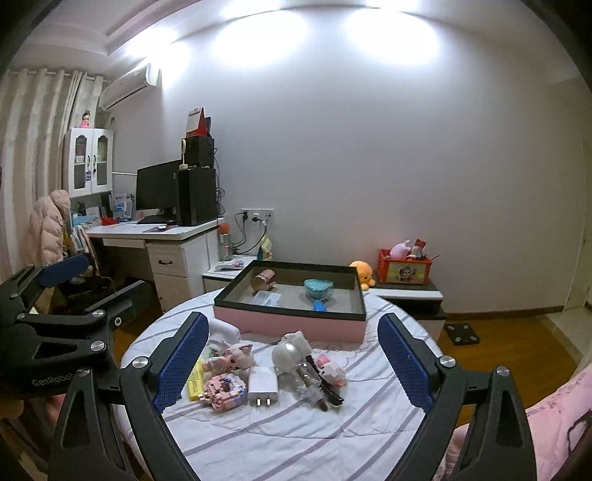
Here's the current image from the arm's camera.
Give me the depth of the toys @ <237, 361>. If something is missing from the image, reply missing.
Around 0.28 m.
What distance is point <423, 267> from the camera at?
Somewhere near 1.24 m.
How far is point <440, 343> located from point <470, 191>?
Around 1.10 m, point to point.
